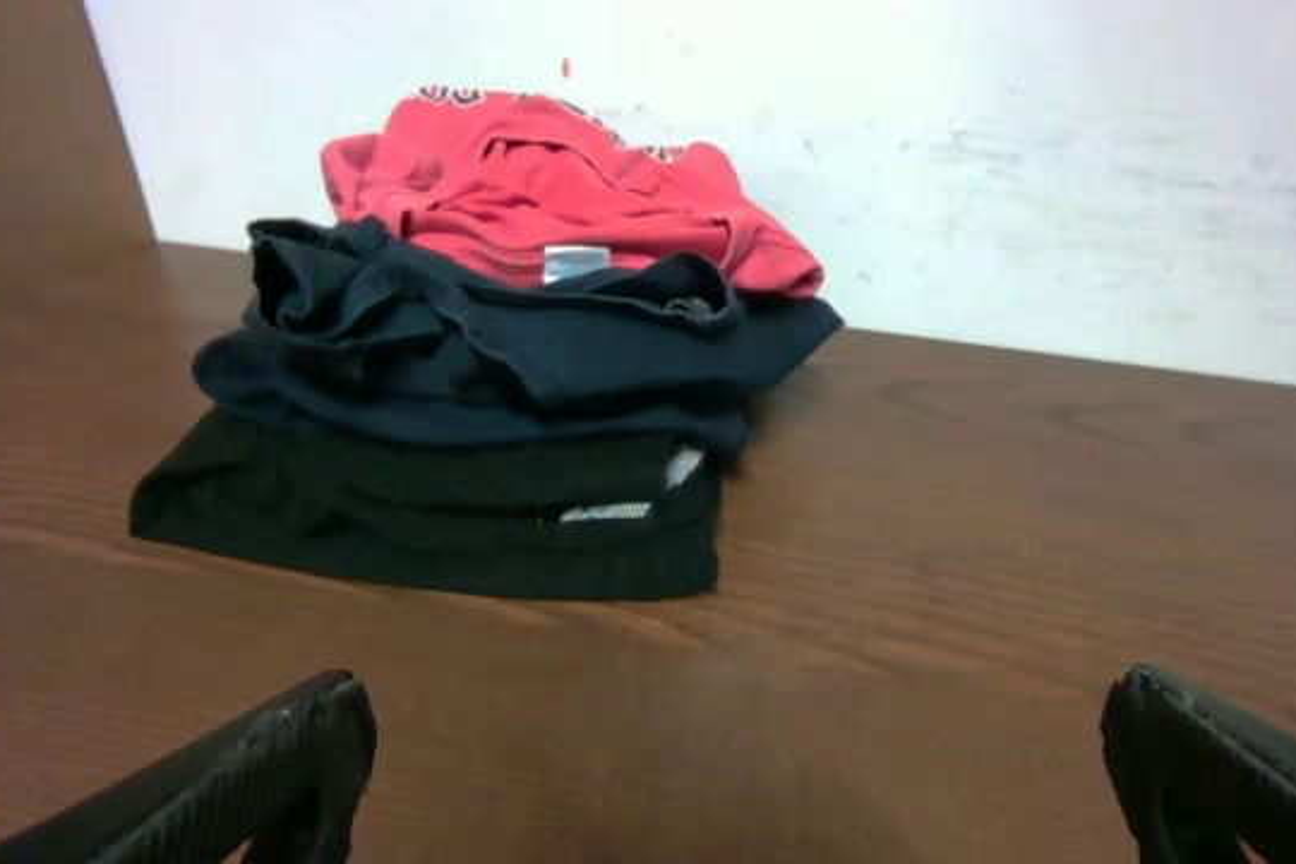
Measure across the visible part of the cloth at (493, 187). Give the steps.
Physical span ≈ 22.3 cm
Opposite edges: (325, 173), (763, 211)
Span in the image = √((763 − 325)² + (211 − 173)²) = 440 px
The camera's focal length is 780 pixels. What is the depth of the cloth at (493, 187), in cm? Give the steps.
Depth = focal length × physical span / span in the image = 780 × 22.3 / 440 = 39.5 cm
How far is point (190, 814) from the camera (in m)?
0.065
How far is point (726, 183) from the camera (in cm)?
46.7
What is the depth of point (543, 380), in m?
0.321
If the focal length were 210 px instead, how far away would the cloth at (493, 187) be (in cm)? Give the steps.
Depth = focal length × physical span / span in the image = 210 × 22.3 / 440 = 10.6 cm
